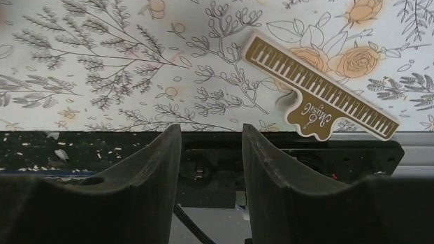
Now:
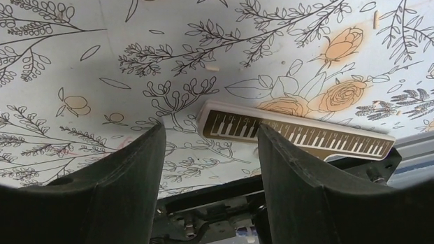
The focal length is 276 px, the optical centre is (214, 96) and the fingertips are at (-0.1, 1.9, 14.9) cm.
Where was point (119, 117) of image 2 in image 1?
[181, 28]
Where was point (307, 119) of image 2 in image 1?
[327, 76]
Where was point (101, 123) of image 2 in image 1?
[167, 30]
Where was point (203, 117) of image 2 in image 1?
[244, 43]
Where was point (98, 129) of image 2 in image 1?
[162, 36]
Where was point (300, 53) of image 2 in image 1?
[330, 7]
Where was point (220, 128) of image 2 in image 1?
[259, 55]
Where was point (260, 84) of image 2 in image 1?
[294, 28]
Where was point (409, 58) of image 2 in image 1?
[419, 38]
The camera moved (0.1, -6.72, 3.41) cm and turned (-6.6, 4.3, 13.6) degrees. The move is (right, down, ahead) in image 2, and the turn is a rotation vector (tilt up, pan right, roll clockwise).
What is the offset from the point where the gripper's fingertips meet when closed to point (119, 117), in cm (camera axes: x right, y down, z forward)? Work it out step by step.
Same point in image 1: (181, 28)
Lens distortion: small
With the camera's turn undone = (181, 28) rotated by (6.6, -4.3, -13.6) degrees = (139, 5)
Parallax in y = 5 - 117 = -112 px
Pixels from centre = 5 - 96 = -91 px
Depth = (focal length · move down - pixels from centre · move ahead) / parallax = (276 · (-6.72) - (-91) · 3.41) / (-112) = (-1854.72 - (-310.31)) / (-112) = -1544.41 / (-112) = 13.8 cm
Right of the camera = (x - centre x) · depth / focal length = (119 - 214) · 13.8 / 276 = -4.8 cm
Down from the camera = (y - centre y) · depth / focal length = (117 - 96) · 13.8 / 276 = 1.1 cm
From the fingertips = (right, down, depth) - fingertips = (-4.8, 1.1, 13.8) - (-0.1, 1.9, 14.9) = (-4.7, -0.8, -1.1) cm
Between the fingers? maybe
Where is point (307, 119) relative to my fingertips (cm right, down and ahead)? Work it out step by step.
Same point in image 1: (327, 76)
Lens distortion: small
With the camera's turn undone = (327, 76) rotated by (6.6, -4.3, -13.6) degrees = (294, 21)
Parallax in y = 21 - 119 = -98 px
Pixels from centre = 21 - 96 = -75 px
Depth = (focal length · move down - pixels from centre · move ahead) / parallax = (276 · (-6.72) - (-75) · 3.41) / (-98) = (-1854.72 - (-255.75)) / (-98) = -1598.97 / (-98) = 16.3 cm
Right of the camera = (x - centre x) · depth / focal length = (307 - 214) · 16.3 / 276 = 5.5 cm
Down from the camera = (y - centre y) · depth / focal length = (119 - 96) · 16.3 / 276 = 1.4 cm
From the fingertips = (right, down, depth) - fingertips = (5.5, 1.4, 16.3) - (-0.1, 1.9, 14.9) = (5.6, -0.5, 1.4) cm
Between the fingers? no
